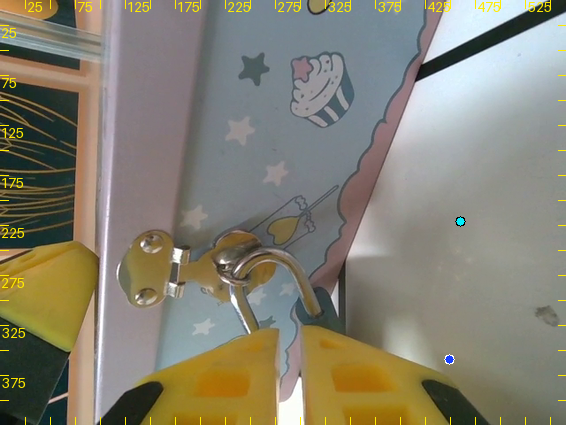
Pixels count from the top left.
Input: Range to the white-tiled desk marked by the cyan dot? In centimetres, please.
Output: 8.3 centimeters.
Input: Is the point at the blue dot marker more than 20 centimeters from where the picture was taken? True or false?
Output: False.
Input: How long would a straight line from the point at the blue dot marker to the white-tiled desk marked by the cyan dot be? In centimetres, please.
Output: 3.4 centimeters.
